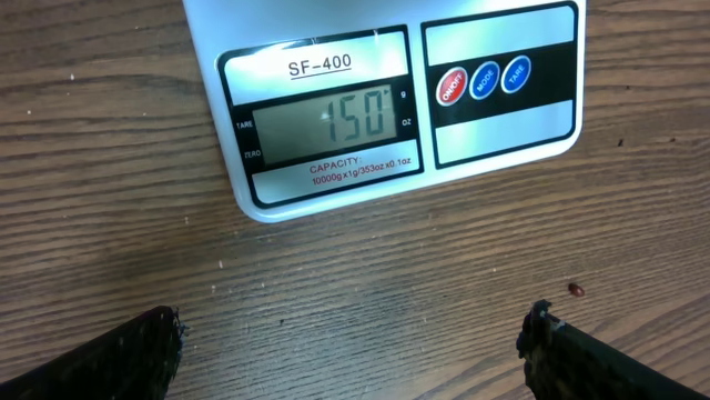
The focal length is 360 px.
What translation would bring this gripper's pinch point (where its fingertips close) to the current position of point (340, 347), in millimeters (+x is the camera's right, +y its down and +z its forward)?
(-7, 34, 72)

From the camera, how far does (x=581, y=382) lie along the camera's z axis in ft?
0.241

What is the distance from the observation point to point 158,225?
0.468ft

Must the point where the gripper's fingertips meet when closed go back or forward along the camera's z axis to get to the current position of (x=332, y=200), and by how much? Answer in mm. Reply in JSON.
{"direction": "forward", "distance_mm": 46}

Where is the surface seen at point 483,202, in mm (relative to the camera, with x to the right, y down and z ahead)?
(60, 1, 172)

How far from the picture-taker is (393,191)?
14.7cm

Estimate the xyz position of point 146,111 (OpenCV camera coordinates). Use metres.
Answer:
(-0.080, -0.034, 0.136)

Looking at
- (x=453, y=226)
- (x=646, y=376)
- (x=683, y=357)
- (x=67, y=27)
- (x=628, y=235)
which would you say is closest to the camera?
(x=646, y=376)

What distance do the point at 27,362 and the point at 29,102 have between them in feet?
0.327

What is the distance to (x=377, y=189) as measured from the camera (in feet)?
0.474

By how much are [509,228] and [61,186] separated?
0.630 feet

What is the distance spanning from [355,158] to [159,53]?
0.274 feet

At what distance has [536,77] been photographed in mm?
148

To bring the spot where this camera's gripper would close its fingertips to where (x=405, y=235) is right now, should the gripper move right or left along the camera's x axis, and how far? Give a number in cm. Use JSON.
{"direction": "right", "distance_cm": 2.3}

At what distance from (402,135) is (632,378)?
102mm

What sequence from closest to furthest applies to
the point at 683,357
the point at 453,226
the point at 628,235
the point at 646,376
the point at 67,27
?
1. the point at 646,376
2. the point at 67,27
3. the point at 453,226
4. the point at 628,235
5. the point at 683,357

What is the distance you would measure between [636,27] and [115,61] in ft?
0.768

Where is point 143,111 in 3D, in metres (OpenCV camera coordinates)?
(-0.081, -0.034, 0.136)

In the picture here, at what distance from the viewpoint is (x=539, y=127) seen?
15.5 centimetres

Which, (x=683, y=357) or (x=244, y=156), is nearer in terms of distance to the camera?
(x=244, y=156)

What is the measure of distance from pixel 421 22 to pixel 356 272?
10.5 centimetres

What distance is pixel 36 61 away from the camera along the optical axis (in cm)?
12.7

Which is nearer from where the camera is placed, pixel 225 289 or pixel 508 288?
pixel 225 289

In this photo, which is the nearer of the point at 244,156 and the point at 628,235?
the point at 244,156

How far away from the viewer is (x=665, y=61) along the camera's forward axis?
0.183 meters

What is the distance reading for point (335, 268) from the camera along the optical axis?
0.528 ft

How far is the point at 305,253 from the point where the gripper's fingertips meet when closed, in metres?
0.066
